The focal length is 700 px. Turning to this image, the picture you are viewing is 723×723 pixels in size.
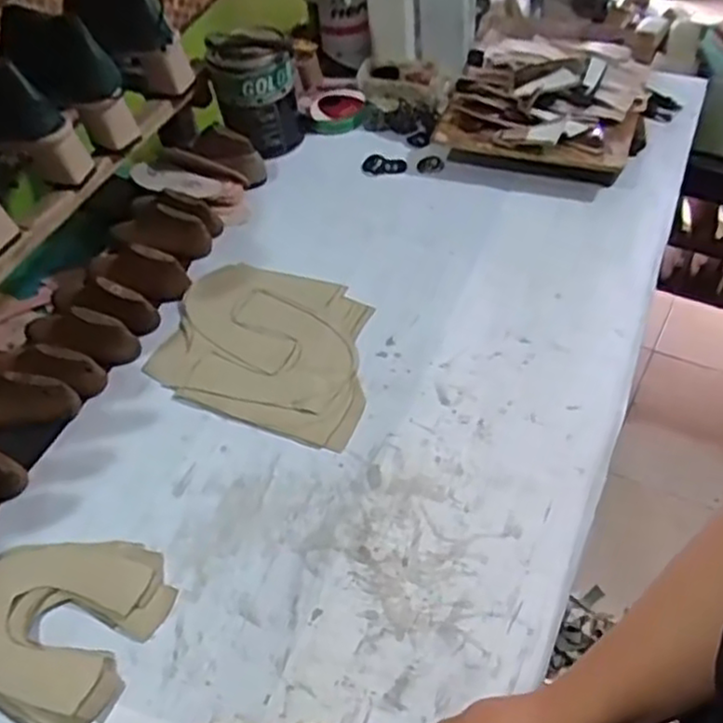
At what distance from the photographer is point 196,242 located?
98.3 centimetres

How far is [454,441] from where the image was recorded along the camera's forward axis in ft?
2.420

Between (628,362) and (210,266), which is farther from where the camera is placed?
(210,266)

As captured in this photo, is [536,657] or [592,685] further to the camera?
[536,657]

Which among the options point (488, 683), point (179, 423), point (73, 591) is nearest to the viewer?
point (488, 683)

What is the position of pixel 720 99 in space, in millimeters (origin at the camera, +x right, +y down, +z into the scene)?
(678, -479, 1372)

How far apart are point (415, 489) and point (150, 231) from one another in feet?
1.657

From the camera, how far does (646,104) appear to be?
105.3cm

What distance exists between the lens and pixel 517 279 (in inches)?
34.50

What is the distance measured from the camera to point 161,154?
3.574ft

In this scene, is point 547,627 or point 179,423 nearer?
point 547,627

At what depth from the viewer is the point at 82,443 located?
0.786 m

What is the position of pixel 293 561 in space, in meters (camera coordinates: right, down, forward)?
(-0.064, 0.194, 0.662)

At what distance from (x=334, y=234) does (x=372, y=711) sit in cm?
60.5

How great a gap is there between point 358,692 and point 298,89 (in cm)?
90.7

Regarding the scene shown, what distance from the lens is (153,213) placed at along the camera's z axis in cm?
96.8

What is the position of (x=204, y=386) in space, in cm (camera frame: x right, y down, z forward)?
(-17.3, 3.5, 82.3)

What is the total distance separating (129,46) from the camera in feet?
3.331

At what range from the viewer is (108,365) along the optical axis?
0.853 m

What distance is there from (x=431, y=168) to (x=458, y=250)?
0.642 ft

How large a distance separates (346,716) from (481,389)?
0.376 meters

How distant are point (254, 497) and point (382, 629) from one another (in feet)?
0.647

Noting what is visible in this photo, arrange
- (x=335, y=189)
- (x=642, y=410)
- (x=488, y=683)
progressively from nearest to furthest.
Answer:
(x=488, y=683) → (x=335, y=189) → (x=642, y=410)
